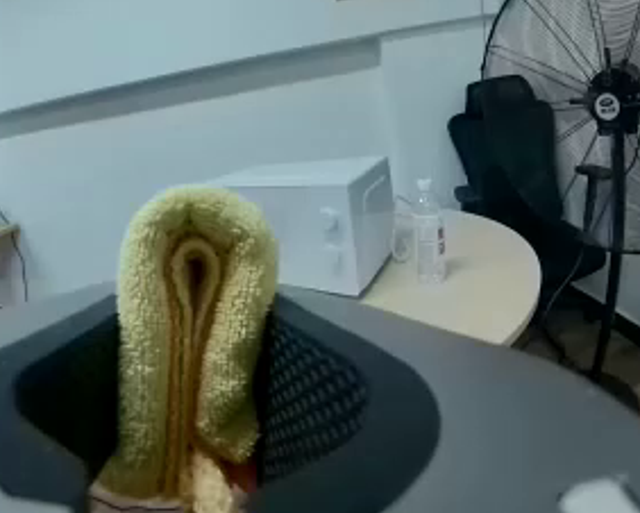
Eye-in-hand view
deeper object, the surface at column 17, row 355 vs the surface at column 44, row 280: The surface at column 44, row 280.
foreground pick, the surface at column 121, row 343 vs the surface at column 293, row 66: The surface at column 121, row 343.
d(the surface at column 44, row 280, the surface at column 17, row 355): 260 cm.
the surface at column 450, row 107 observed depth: 172 cm.
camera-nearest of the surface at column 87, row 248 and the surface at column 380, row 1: The surface at column 380, row 1.
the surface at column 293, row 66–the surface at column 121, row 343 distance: 185 cm.
